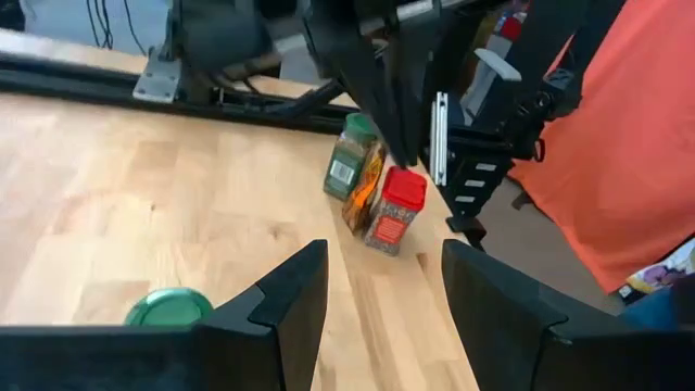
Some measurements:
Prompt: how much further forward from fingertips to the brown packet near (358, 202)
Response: 11.3 inches

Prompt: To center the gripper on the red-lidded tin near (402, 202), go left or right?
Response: right

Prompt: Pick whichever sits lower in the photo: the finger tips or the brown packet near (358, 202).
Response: the finger tips

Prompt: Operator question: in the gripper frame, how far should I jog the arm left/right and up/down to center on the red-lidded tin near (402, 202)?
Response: 1.7 inches to the right, then 2.9 inches down

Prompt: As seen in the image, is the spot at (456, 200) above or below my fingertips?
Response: above

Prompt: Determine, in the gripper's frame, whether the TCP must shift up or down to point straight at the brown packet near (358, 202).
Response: down

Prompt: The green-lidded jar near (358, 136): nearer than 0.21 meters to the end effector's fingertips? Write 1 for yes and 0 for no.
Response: 0

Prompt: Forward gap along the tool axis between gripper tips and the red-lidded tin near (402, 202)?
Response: 9.8 inches

